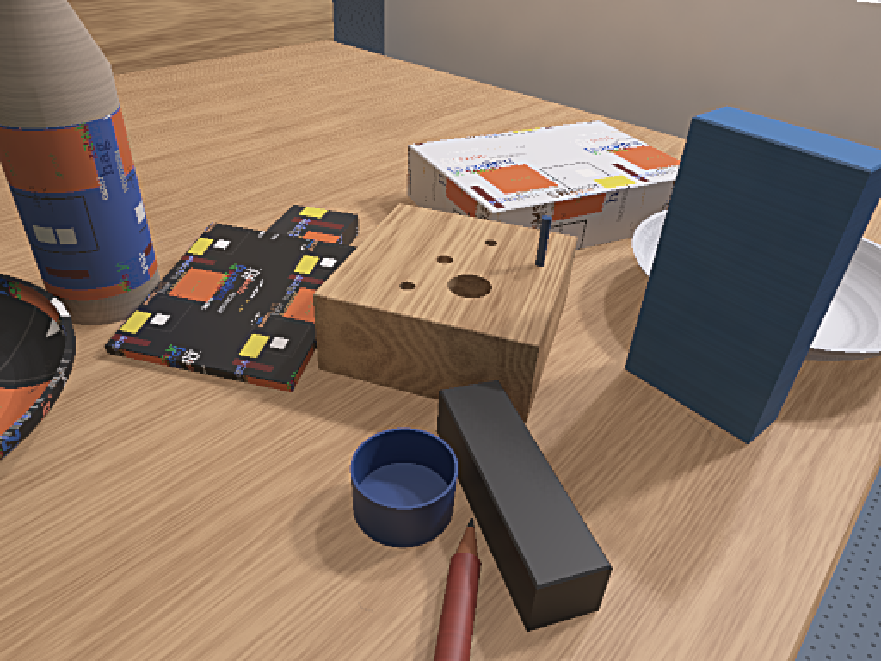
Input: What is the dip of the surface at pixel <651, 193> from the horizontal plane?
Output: 89°
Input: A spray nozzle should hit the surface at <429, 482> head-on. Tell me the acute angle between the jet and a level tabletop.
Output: 89°
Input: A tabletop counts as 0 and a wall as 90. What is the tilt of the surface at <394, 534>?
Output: 89°
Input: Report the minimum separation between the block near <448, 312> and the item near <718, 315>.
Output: 3.6 centimeters
